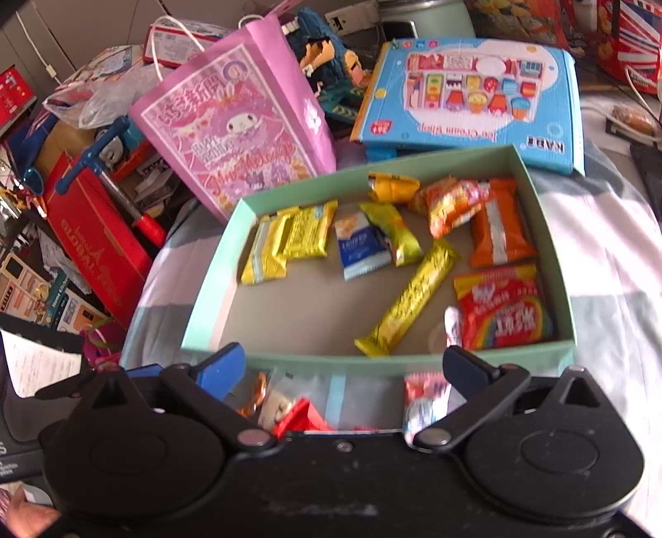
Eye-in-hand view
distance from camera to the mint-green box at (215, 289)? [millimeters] 370 mm
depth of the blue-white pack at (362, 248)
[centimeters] 33.9 cm
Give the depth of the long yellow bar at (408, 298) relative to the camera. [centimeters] 27.3 cm
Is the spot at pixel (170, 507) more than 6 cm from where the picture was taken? No
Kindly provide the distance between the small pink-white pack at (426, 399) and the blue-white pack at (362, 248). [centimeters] 17.6 cm
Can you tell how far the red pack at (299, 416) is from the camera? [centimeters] 25.4 cm
